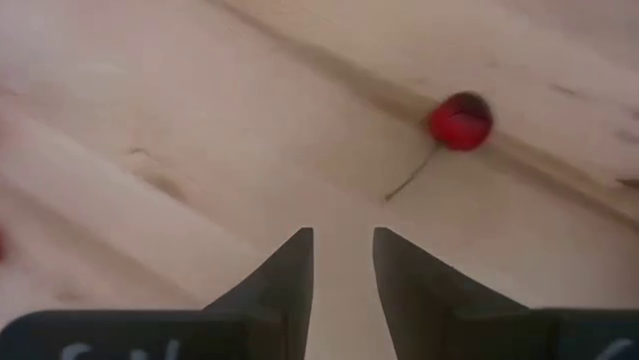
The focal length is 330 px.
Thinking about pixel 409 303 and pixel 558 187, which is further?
pixel 558 187

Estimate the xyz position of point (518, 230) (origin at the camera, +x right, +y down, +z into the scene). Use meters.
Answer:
(0.088, 0.023, 0.144)

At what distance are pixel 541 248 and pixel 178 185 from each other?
17.0 centimetres

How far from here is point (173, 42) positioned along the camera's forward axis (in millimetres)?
146

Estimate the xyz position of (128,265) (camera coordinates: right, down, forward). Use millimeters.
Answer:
(-101, 46, 170)

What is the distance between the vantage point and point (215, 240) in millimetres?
160

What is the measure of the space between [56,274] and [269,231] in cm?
12.8

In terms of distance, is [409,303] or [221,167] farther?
[221,167]

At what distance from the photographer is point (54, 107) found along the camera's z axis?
160mm

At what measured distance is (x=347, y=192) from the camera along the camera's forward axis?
0.480ft

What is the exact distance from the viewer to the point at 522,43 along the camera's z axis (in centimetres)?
13.0

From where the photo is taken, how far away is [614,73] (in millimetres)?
126

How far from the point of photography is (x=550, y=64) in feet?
0.424

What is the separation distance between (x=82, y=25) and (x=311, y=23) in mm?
109

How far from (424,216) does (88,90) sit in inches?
6.67

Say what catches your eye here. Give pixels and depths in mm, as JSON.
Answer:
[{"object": "cherry", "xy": [460, 120], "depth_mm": 132}]

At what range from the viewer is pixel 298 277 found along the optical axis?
0.071 metres

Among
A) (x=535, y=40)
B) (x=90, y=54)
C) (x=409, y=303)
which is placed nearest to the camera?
(x=409, y=303)
